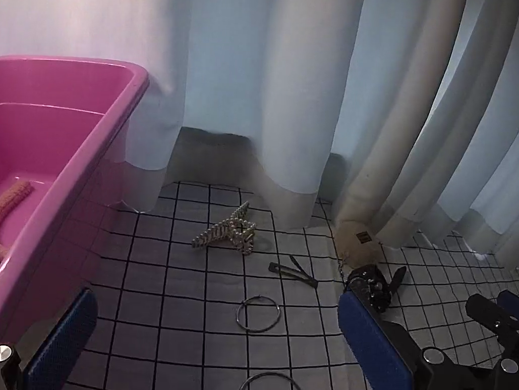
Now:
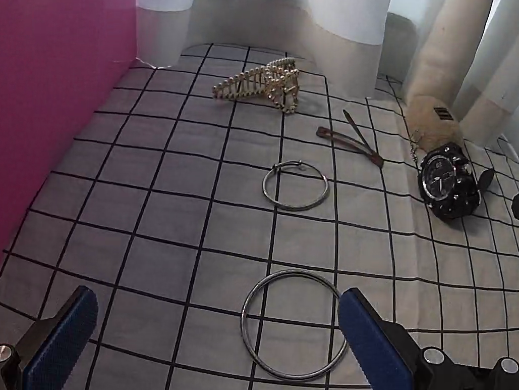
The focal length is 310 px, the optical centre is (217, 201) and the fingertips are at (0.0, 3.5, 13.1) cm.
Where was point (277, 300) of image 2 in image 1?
out of view
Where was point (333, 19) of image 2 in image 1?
[282, 173]
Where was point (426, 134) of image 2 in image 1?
[350, 255]
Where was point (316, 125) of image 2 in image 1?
[268, 261]
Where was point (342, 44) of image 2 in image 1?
[288, 193]
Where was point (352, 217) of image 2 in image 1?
[298, 330]
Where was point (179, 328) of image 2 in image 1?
out of view
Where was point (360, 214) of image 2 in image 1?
[303, 327]
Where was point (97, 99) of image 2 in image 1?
[99, 245]
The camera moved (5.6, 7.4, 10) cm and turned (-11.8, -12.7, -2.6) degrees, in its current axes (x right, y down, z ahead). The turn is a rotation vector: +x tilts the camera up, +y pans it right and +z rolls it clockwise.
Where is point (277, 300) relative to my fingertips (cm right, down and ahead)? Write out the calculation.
Match in image 1: out of view, so can't triangulate
Depth by eye: about 18.8 cm
Right of the camera: about 3.8 cm
Down from the camera: about 6.3 cm
Offset = (right, down, depth) - fingertips = (3.8, 6.3, 18.8) - (0.0, 3.5, 13.1) = (3.8, 2.8, 5.7) cm
Between the fingers? no
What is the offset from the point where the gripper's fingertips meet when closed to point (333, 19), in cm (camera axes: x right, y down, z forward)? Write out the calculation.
Match in image 1: (282, 173)
Lens distortion: too large to triangulate
Depth by eye: about 24.9 cm
Right of the camera: about 11.3 cm
Down from the camera: about -17.8 cm
Offset = (right, down, depth) - fingertips = (11.3, -17.8, 24.9) - (0.0, 3.5, 13.1) = (11.3, -21.3, 11.8) cm
Between the fingers? no
